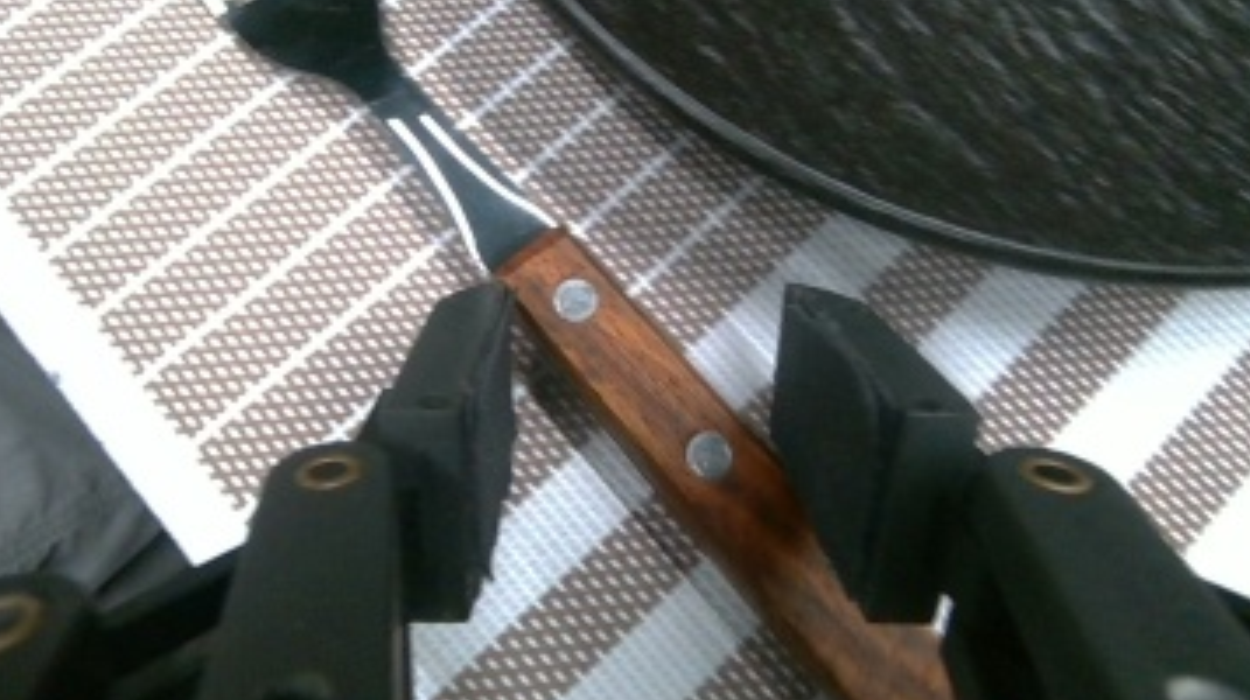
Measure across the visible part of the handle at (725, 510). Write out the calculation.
True size: about 1.3 cm
Edge pixels: (695, 537), (777, 465)
Apparent size = sqrt((777 - 695)^2 + (537 - 465)^2) = 109 px
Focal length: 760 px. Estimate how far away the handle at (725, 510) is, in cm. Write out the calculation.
Depth = focal length * true size / apparent size = 760 * 1.3 / 109 = 9.1 cm
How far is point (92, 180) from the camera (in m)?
0.12
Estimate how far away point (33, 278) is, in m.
0.12
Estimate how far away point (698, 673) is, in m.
0.10
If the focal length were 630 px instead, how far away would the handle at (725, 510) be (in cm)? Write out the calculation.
Depth = focal length * true size / apparent size = 630 * 1.3 / 109 = 7.5 cm
